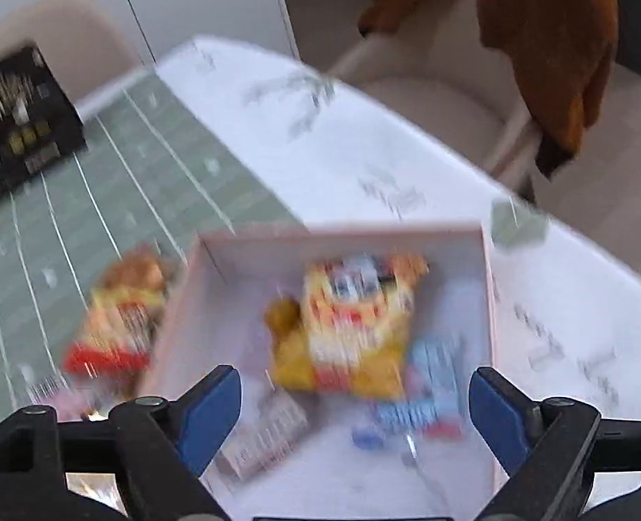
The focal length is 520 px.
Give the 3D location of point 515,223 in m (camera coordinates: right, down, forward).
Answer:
(0.143, -0.027, 0.361)

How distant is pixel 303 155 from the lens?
0.476 meters

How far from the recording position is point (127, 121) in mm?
593

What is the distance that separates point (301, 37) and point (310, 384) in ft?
7.087

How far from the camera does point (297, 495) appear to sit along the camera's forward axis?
28.9 cm

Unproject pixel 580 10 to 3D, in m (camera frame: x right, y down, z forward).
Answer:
(0.405, -0.396, 0.673)

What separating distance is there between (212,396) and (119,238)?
1.285ft

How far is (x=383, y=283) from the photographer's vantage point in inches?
12.83

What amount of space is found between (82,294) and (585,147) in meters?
1.532

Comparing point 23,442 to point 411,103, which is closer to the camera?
point 23,442

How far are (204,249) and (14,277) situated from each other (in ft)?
0.873

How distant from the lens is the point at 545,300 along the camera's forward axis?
1.080 ft

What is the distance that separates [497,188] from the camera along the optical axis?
0.383 metres

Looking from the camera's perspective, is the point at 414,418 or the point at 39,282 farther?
the point at 39,282

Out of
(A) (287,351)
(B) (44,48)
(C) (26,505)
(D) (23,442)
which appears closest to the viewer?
(C) (26,505)

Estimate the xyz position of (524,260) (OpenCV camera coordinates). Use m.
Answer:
(0.144, 0.000, 0.347)

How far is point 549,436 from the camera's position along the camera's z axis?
77mm

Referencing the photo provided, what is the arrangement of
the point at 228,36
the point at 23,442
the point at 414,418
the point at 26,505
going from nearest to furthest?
the point at 26,505 → the point at 23,442 → the point at 414,418 → the point at 228,36

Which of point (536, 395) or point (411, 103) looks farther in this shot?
point (411, 103)

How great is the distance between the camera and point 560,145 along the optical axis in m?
0.819

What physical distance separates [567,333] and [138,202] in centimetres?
40.3

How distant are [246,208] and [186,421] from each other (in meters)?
0.362

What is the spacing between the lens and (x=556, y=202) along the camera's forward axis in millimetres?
1366
